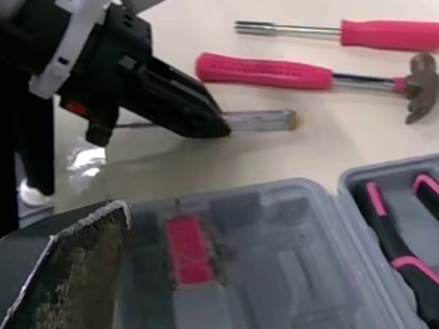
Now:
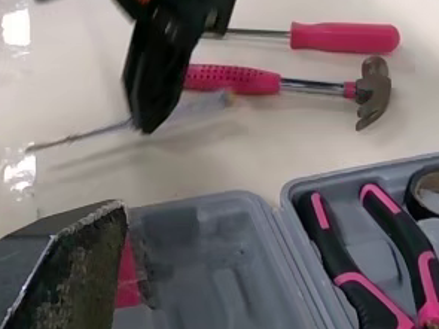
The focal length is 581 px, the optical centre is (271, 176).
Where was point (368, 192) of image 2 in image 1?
[421, 182]
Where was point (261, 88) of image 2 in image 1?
[313, 83]
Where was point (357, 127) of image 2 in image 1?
[408, 121]
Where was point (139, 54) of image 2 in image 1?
moved
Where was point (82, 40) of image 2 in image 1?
hidden
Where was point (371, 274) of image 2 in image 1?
[426, 258]
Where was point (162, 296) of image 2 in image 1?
[230, 274]
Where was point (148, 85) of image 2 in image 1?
moved
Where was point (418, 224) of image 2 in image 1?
out of view
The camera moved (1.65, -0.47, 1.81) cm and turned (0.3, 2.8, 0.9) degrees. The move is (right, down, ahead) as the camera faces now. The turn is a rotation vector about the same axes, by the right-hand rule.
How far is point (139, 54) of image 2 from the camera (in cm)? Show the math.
In image 1: it moved, so can't triangulate
Estimated depth ≈ 32.9 cm
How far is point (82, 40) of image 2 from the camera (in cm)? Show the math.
In image 1: hidden, so can't triangulate
Estimated depth ≈ 45.8 cm
